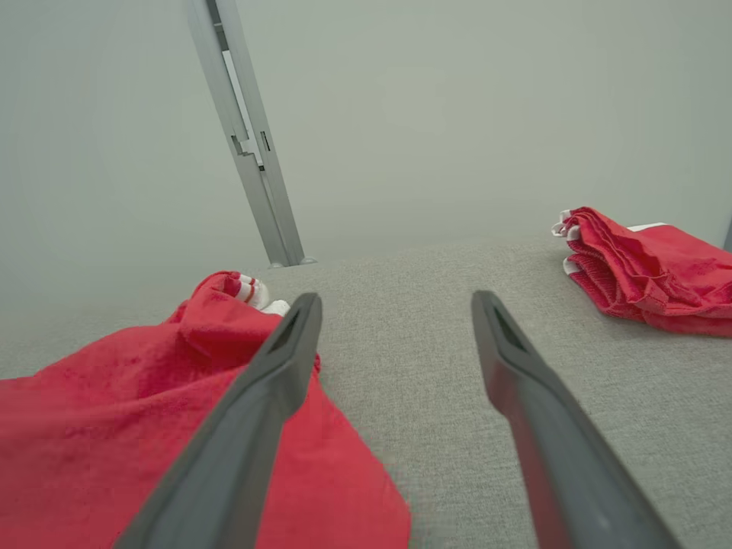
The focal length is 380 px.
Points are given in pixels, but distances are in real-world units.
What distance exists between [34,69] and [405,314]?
2.578 ft

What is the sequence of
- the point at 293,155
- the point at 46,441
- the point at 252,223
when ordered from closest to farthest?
the point at 46,441
the point at 293,155
the point at 252,223

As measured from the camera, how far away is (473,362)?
27.7cm

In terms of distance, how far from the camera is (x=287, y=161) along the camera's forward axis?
71.7 cm

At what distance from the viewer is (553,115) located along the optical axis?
26.40 inches

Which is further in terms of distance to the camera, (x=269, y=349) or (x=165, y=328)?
(x=165, y=328)

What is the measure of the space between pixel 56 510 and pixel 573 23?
84.9cm

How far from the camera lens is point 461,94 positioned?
2.153 feet

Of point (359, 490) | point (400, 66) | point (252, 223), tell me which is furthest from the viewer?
point (252, 223)

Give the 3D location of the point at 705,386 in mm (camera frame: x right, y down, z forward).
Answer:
(219, 72, 228)

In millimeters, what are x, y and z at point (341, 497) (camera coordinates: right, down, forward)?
(-13, 115, 194)

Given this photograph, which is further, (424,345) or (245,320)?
(424,345)

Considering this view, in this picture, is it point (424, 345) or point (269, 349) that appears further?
point (424, 345)

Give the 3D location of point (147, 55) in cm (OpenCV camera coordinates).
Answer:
(-37.0, -37.1, 63.6)

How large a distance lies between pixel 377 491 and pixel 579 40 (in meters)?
0.75

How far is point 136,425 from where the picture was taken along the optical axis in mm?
225

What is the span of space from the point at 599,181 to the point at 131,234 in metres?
0.96

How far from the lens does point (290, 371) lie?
0.08m

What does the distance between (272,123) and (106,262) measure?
480 mm

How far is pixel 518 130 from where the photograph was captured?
0.68m

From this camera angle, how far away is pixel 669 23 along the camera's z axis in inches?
23.42

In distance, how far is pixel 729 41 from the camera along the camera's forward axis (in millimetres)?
601

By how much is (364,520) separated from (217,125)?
692 mm
